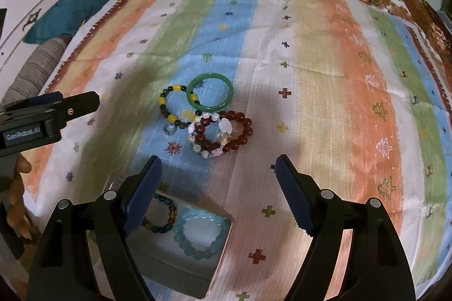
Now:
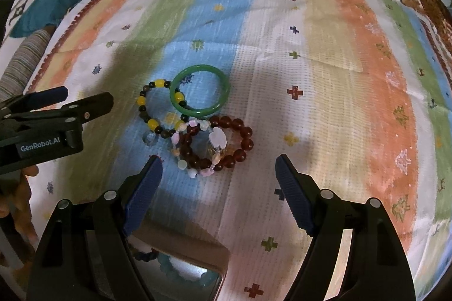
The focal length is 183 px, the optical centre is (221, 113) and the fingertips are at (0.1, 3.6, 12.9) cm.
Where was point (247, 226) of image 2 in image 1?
[250, 196]
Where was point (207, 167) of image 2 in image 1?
[217, 148]
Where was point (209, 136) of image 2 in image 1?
[218, 125]
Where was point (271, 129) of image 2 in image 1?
[267, 120]
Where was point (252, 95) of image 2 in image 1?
[252, 95]
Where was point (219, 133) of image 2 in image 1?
[226, 122]
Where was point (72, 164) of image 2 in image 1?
[97, 152]
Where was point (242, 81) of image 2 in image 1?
[244, 85]
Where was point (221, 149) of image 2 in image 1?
[228, 134]
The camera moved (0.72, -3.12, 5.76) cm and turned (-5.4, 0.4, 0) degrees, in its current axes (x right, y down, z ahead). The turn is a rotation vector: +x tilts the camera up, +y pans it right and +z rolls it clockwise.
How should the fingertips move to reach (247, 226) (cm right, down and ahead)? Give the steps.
Match in image 1: (250, 196)
Lens distortion: too large to triangulate
Depth by eye ≈ 15.5 cm
Right of the camera ≈ 2.6 cm
Down from the camera ≈ 11.3 cm
Offset = (right, down, depth) - fingertips = (2.6, 11.3, 15.5) - (0.1, 3.6, 12.9) = (2.5, 7.7, 2.6) cm
If I closed now, would that point be between the fingertips? no
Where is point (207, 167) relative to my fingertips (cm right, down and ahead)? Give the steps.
Match in image 1: (217, 148)
Lens distortion: small
Without the rotation = (217, 148) rotated by (5.4, -0.4, 0) degrees = (216, 130)
Shift in y = 130 - 167 = -37 px
Pixels from centre = 130 - 113 = 17 px
Depth = (focal length × move down - pixels from centre × move ahead) / shift = (183 × (-3.12) - 17 × 5.76) / (-37) = (-570.96 - 97.92) / (-37) = -668.88 / (-37) = 18.1 cm
Right of the camera ≈ -1.5 cm
Down from the camera ≈ 5.5 cm
Offset = (right, down, depth) - fingertips = (-1.5, 5.5, 18.1) - (0.1, 3.6, 12.9) = (-1.6, 1.9, 5.2) cm
If I closed now, would that point be between the fingertips? no
